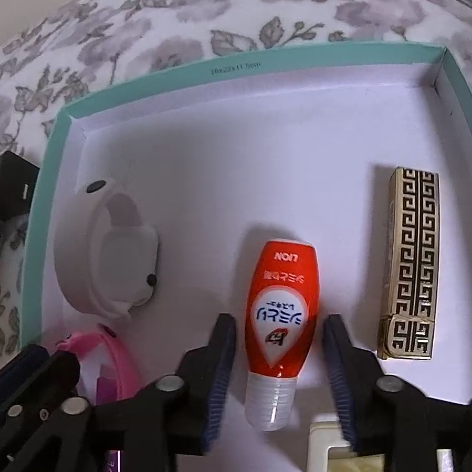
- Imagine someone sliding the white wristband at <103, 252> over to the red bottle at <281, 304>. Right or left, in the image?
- Right
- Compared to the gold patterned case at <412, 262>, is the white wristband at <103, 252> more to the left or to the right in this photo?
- Left
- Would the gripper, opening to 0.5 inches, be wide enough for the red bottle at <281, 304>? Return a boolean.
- False
